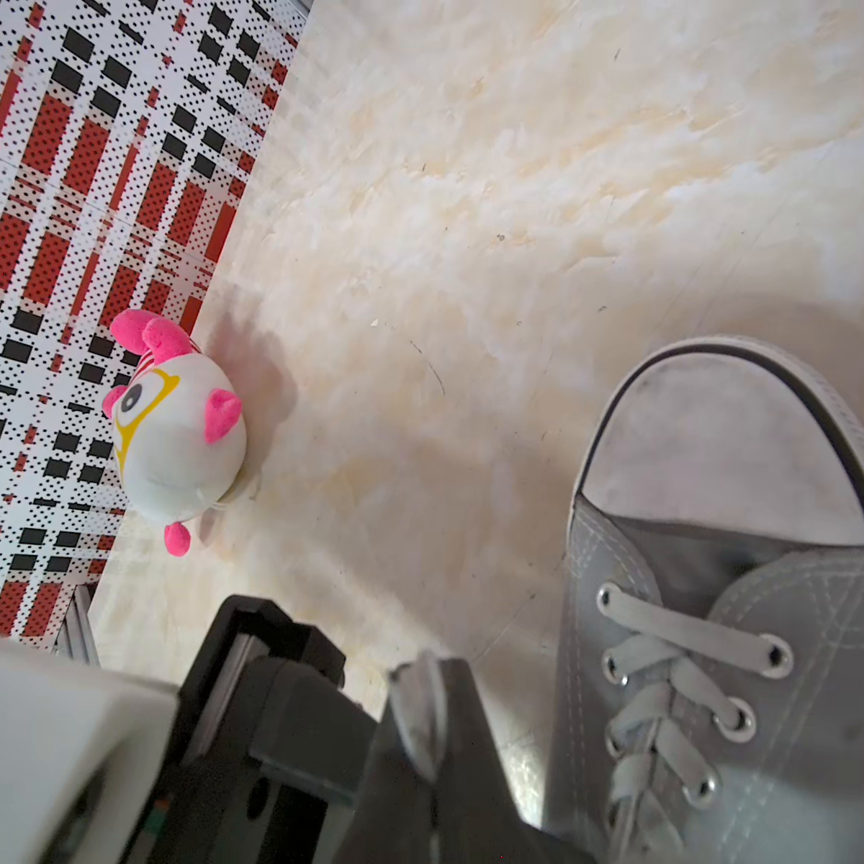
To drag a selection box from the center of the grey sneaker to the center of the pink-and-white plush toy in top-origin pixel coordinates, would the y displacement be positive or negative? Negative
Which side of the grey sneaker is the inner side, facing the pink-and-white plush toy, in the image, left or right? Left
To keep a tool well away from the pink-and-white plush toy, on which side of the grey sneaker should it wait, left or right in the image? Right
